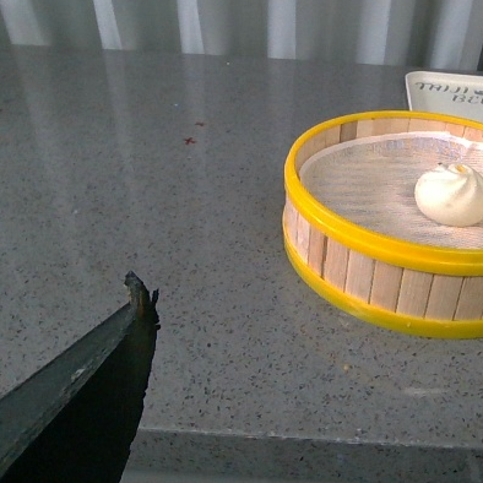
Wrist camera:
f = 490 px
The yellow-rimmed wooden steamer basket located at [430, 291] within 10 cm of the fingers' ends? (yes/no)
no

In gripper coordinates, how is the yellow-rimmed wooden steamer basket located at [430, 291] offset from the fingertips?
right: 6.0 cm, then down: 11.3 cm, then forward: 14.4 cm

